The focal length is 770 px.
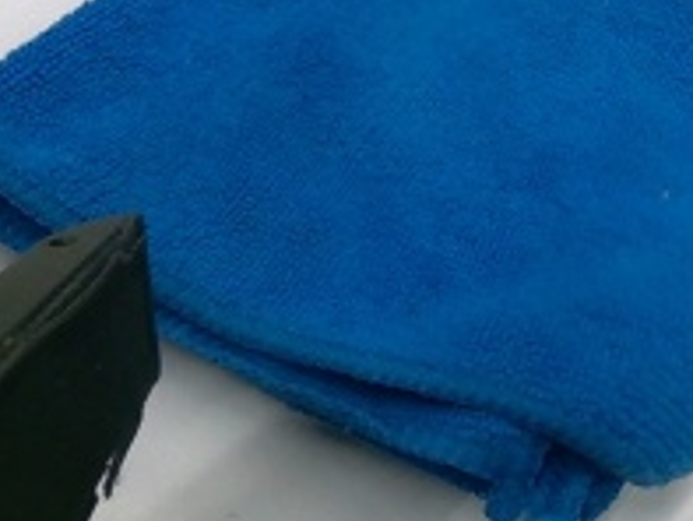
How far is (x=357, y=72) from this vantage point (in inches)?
6.91

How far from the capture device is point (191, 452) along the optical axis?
144 mm

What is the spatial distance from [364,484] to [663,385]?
2.20 inches

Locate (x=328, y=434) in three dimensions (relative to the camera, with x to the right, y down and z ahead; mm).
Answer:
(-3, 32, 147)

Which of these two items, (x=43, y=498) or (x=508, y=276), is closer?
(x=43, y=498)

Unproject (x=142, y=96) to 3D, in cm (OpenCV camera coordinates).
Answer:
(-4.4, -3.5, 16.6)

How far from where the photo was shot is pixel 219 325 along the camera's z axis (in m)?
0.141

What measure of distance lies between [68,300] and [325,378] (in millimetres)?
67

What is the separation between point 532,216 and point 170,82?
84 mm

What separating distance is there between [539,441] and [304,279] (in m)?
0.052

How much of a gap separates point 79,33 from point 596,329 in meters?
0.125

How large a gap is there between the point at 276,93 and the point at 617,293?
0.085 m

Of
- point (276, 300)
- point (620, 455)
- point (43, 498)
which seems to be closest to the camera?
point (43, 498)

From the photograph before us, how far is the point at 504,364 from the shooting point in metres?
0.132

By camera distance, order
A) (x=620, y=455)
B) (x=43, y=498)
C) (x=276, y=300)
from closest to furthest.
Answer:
1. (x=43, y=498)
2. (x=620, y=455)
3. (x=276, y=300)

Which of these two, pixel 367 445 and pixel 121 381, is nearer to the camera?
pixel 121 381

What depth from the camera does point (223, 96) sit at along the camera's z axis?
169 mm

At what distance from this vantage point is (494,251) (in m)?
0.152

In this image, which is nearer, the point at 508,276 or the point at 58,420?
the point at 58,420

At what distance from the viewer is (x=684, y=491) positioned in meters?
0.143

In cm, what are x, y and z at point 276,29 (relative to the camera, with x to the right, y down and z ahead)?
(-1.7, -5.5, 18.1)

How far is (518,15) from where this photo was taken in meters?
0.189

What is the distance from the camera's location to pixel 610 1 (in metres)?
0.192
